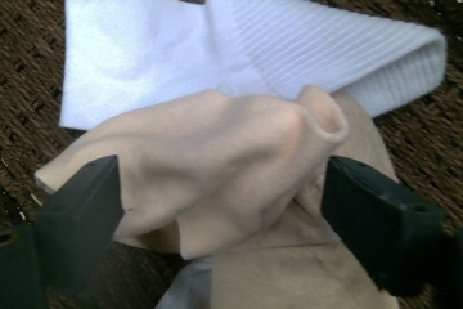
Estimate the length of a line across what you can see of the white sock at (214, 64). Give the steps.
Real size ~ 18.7 cm
Edge pixels: (66, 64), (444, 64)
Size in pixels = 444 - 66 = 378 px
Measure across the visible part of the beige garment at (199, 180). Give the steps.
Real size ~ 6.9 cm
Edge pixels: (177, 99), (218, 250)
Size in pixels = sqrt((218 - 177)**2 + (250 - 99)**2) = 156 px
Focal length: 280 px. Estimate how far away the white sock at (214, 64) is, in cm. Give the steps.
Distance from the camera = focal length * real size / size in pixels = 280 * 18.7 / 378 = 13.9 cm
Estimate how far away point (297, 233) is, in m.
0.125
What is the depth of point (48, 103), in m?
0.161
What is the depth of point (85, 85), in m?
0.148
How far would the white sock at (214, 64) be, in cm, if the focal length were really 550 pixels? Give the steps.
Distance from the camera = focal length * real size / size in pixels = 550 * 18.7 / 378 = 27.2 cm
